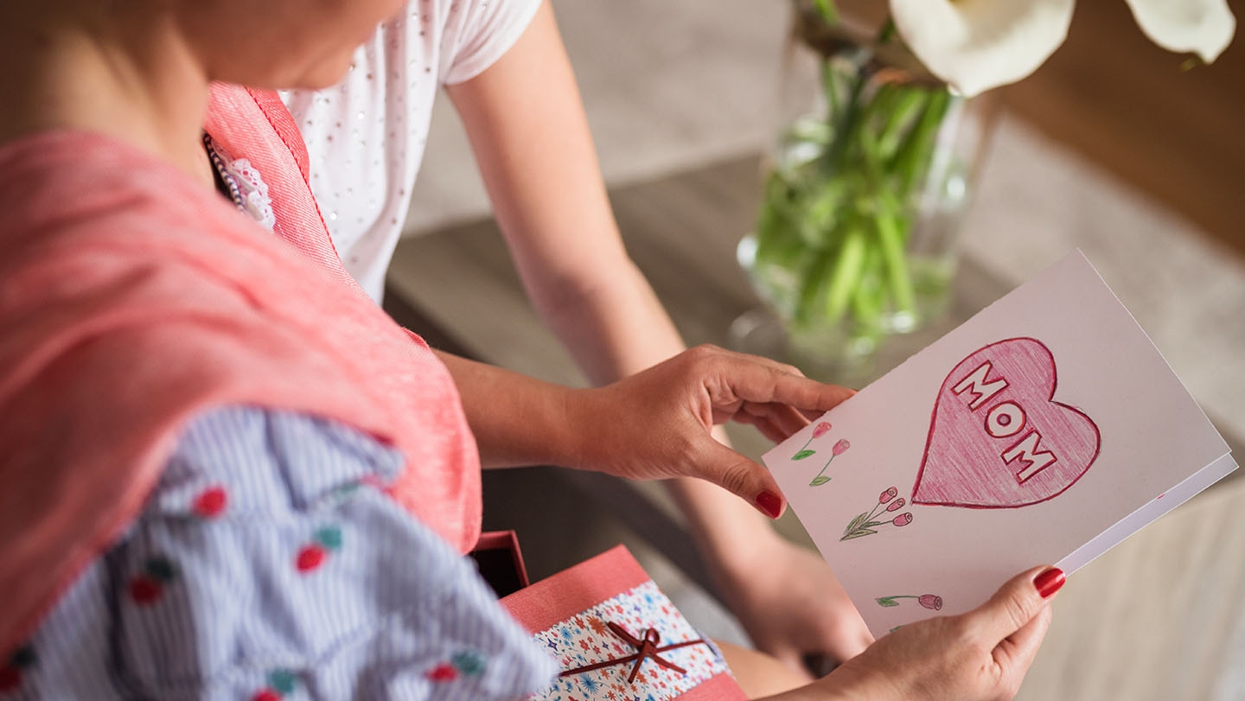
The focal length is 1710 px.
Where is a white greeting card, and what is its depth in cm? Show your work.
Position in the image: (1000, 454)
Edge pixels: (814, 539), (1171, 375)
Size in the image = sqrt((1171 - 814)^2 + (539 - 375)^2) = 393 px
Actual size: about 18.5 cm
Distance = focal length * actual size / size in the image = 1710 * 18.5 / 393 = 80.5 cm
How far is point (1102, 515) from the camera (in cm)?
77.6
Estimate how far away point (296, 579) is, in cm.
62.7
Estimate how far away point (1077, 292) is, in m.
0.81
